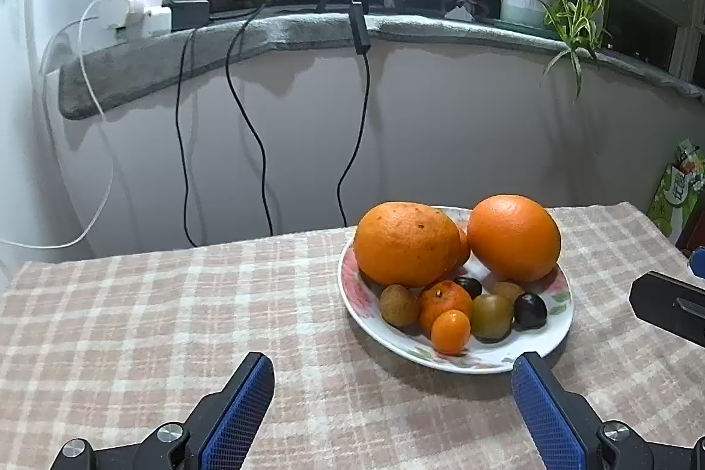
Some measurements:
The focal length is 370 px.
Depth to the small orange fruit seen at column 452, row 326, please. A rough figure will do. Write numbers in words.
eight inches
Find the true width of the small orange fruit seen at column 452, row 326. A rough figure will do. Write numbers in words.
one inch
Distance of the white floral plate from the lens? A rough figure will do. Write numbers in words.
ten inches
